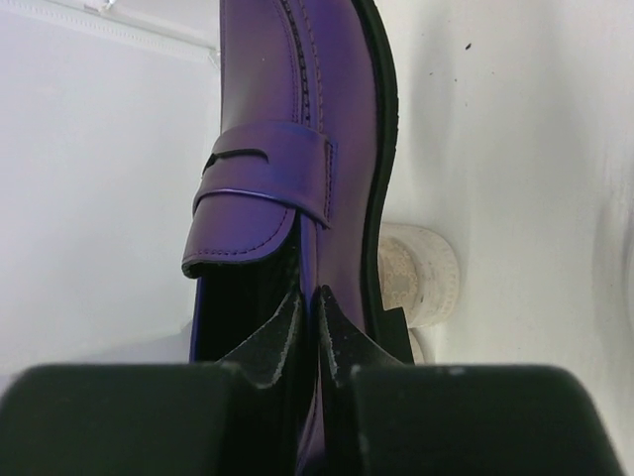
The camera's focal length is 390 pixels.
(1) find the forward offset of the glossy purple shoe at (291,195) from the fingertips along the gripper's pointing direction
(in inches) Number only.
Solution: 0.8
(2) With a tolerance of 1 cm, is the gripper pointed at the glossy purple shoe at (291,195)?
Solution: No
